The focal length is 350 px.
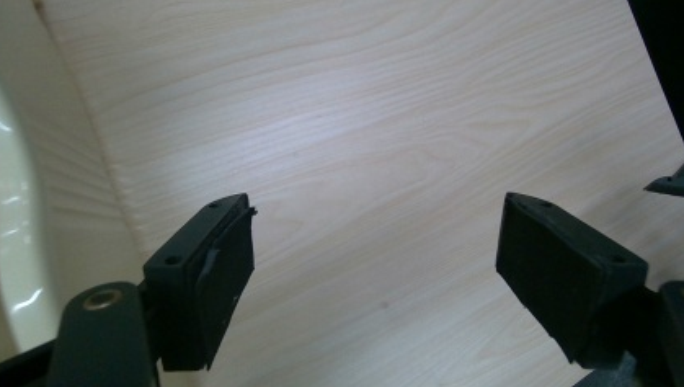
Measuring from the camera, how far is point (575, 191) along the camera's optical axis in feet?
1.134

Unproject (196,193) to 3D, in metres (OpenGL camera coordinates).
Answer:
(-0.103, 0.000, -0.249)

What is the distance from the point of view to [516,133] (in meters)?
0.332

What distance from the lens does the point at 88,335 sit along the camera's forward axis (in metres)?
0.054

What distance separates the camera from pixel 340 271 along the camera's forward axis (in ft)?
0.894

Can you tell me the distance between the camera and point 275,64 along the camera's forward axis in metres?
0.272

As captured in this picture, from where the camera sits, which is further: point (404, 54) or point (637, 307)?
point (404, 54)

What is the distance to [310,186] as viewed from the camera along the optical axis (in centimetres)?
27.2

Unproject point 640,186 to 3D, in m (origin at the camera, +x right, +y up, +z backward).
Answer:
(0.314, 0.007, -0.371)

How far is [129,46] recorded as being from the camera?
244 millimetres

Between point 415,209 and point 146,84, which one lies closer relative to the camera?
point 146,84

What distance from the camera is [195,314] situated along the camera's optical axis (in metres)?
0.067

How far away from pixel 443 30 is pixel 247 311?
11.40 inches

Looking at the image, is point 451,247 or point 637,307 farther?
point 451,247

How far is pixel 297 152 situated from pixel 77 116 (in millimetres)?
141

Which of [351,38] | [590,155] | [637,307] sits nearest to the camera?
[637,307]

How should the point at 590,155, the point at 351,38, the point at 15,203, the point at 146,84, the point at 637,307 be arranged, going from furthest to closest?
the point at 590,155 → the point at 351,38 → the point at 146,84 → the point at 15,203 → the point at 637,307

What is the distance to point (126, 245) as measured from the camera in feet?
0.717

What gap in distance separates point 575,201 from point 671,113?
0.582 feet

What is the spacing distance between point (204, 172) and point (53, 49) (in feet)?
0.382

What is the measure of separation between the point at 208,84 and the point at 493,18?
0.271 m

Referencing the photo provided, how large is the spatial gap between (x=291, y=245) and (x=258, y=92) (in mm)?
119

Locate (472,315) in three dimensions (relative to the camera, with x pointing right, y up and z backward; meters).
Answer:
(0.111, -0.105, -0.302)
